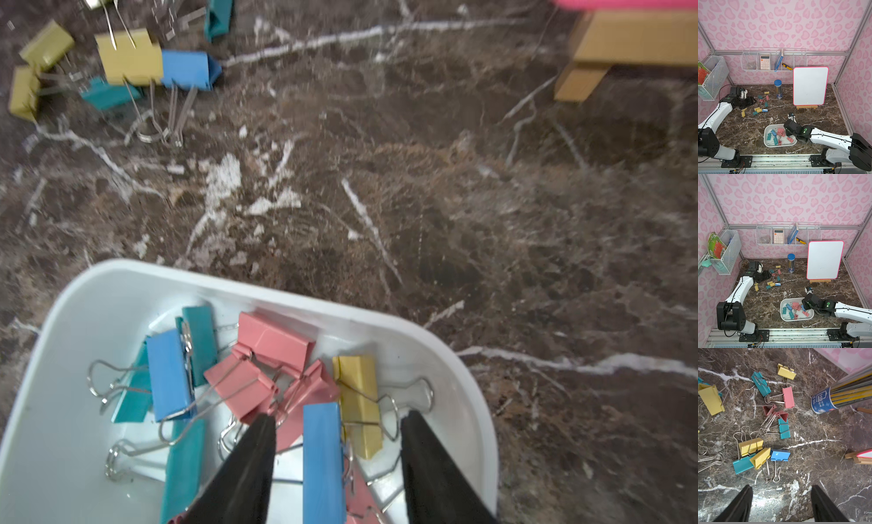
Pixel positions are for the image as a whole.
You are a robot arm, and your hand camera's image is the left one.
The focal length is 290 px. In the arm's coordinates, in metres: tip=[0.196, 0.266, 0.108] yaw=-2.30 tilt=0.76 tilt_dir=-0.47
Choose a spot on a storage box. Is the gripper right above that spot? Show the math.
Storage box: pixel (68, 386)
Spot straight below the gripper: (366, 396)
Error right in the picture: about -0.181 m
Error up in the picture: about 0.000 m
Picture right, in the arm's axes = (cos(yaw), sin(yaw)) = (cos(-2.30), sin(-2.30)) = (-0.666, -0.746)
Picture up, in the arm's axes = (-sin(yaw), cos(yaw)) = (0.746, -0.666)
Move = error right * picture right + error up * picture up = -0.181 * (-0.666, -0.746) + 0.000 * (0.746, -0.666) = (0.121, 0.135) m
Goal = tip + move = (0.196, 0.266) + (0.121, 0.135) = (0.317, 0.401) m
Distance to move = sqrt(0.121^2 + 0.135^2) = 0.181 m
Lined up (within 0.02 m)? 0.181 >= 0.02, so no
